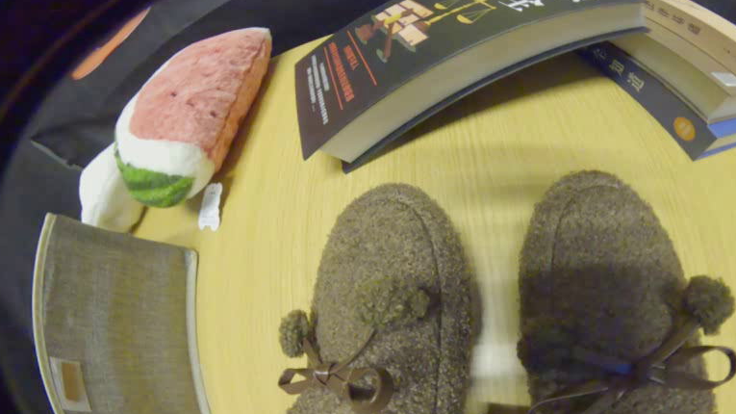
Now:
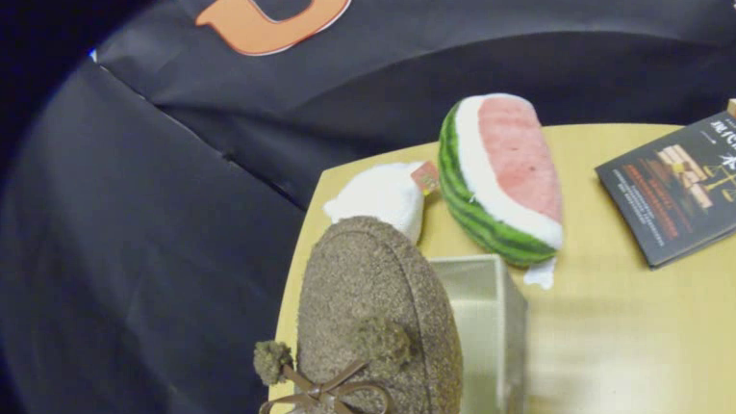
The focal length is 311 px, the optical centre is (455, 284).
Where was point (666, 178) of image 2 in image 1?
[368, 36]
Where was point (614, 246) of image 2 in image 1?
[298, 152]
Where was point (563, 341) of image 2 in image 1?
[218, 302]
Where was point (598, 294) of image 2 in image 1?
[261, 226]
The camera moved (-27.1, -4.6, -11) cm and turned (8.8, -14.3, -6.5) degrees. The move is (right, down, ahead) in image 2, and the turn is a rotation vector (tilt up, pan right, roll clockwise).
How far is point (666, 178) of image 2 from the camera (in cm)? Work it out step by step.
In image 1: (368, 36)
Lens distortion: too large to triangulate
Depth by eye ≈ 30.7 cm
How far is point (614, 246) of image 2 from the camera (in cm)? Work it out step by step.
In image 1: (298, 152)
Lens distortion: too large to triangulate
Depth by eye ≈ 37.0 cm
